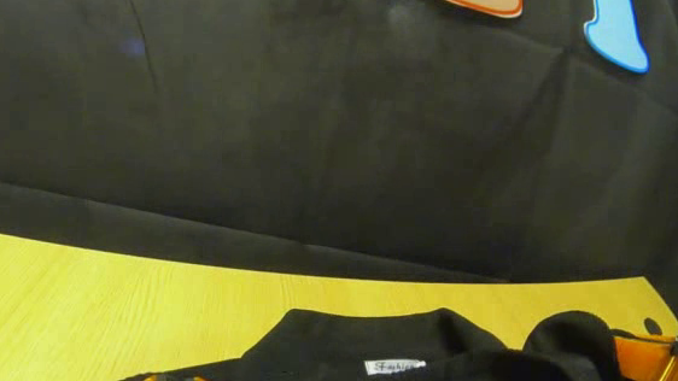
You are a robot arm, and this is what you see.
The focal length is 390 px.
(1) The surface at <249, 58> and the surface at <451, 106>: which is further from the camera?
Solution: From the camera's viewpoint, the farther of the surface at <249, 58> and the surface at <451, 106> is the surface at <451, 106>.
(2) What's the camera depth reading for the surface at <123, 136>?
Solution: From the lens, the surface at <123, 136> is about 15 inches away.
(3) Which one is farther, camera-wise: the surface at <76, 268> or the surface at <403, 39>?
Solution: Looking at the surface at <76, 268> and the surface at <403, 39>, the one further back is the surface at <403, 39>.
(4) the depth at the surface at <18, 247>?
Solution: The image puts the surface at <18, 247> at a depth of 10 inches.
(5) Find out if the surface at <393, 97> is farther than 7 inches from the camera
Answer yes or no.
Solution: yes
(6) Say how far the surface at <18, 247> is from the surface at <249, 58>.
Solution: The surface at <18, 247> and the surface at <249, 58> sit about 13 inches from each other.
